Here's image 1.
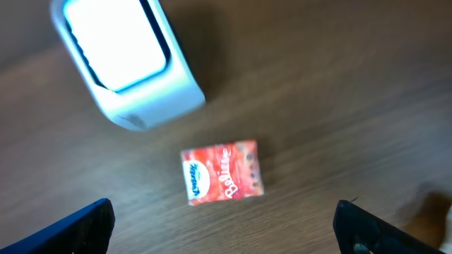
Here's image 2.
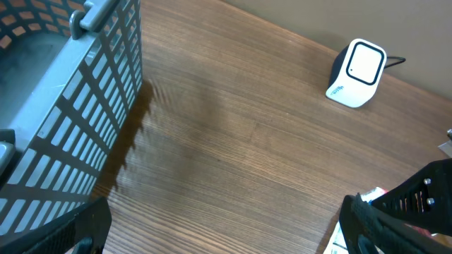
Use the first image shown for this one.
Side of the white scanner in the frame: left.
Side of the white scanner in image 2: right.
